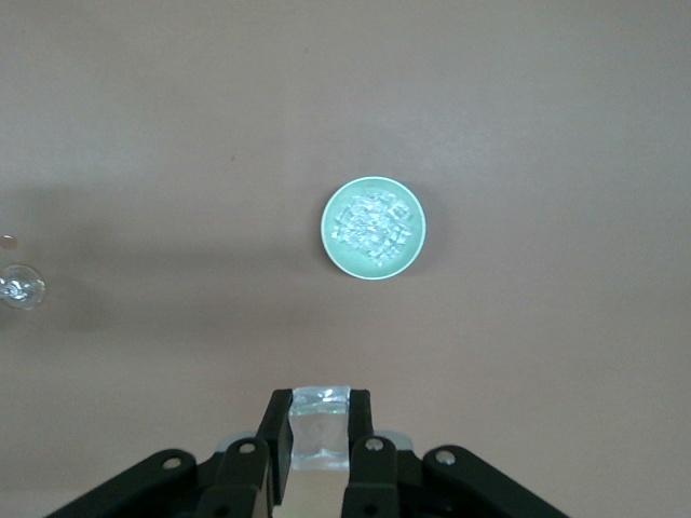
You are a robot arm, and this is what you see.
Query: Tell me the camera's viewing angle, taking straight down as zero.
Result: 10 degrees
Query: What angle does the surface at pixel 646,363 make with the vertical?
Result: 90 degrees
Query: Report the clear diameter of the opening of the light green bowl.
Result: 0.127 metres
